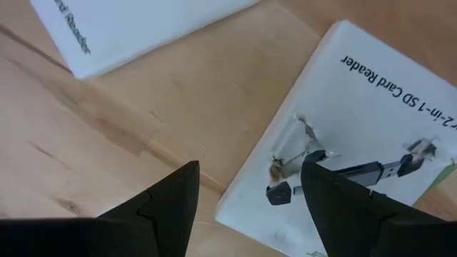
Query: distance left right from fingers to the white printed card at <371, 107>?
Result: Right: 2.0 in
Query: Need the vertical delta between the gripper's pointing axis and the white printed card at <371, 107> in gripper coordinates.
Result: Up: 1.2 in
